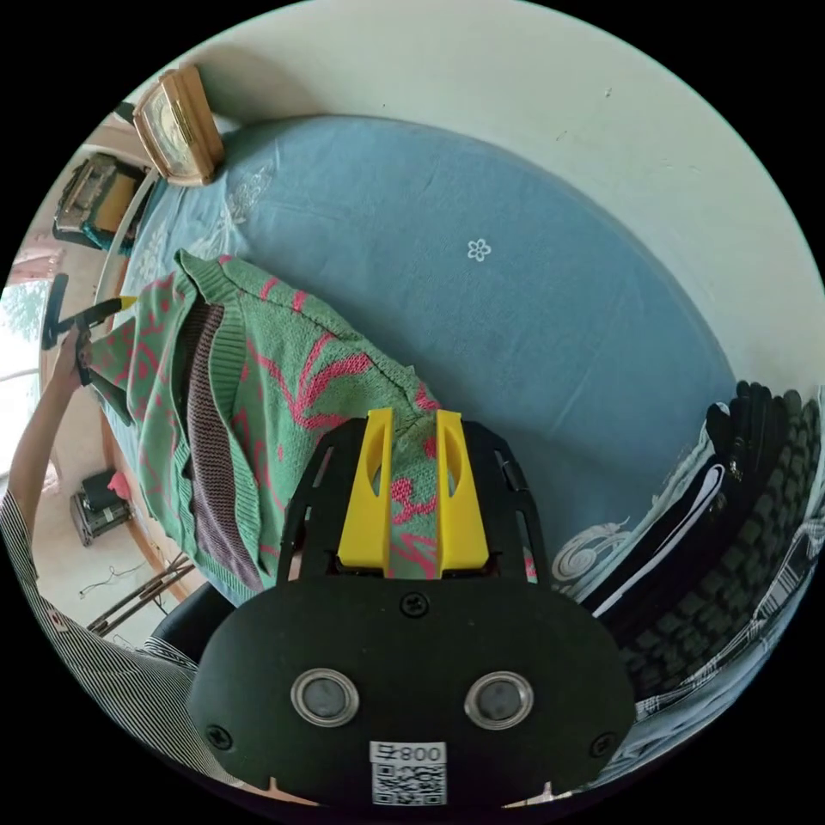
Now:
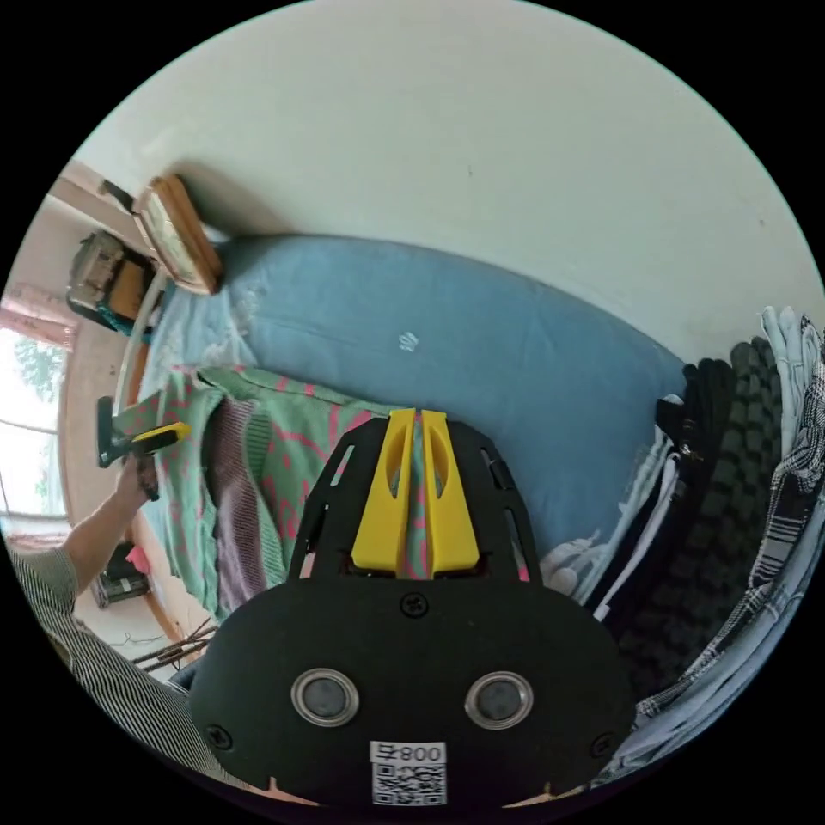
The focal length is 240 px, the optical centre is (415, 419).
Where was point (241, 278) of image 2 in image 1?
[247, 162]
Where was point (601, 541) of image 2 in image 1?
[627, 528]
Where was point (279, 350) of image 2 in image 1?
[287, 239]
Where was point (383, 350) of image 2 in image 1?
[441, 253]
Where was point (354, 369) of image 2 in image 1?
[395, 271]
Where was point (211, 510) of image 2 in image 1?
[185, 444]
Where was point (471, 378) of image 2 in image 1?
[552, 317]
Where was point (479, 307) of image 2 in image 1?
[571, 235]
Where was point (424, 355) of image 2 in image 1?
[497, 272]
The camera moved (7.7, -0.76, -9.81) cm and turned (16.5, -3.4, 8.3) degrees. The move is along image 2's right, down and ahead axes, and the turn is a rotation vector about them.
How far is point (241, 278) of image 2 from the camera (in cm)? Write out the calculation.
Match in image 1: (247, 162)
Lens distortion: too large to triangulate
Depth: about 51.5 cm
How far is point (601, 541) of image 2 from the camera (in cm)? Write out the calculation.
Match in image 1: (627, 528)
Lens distortion: too large to triangulate
Depth: about 29.3 cm
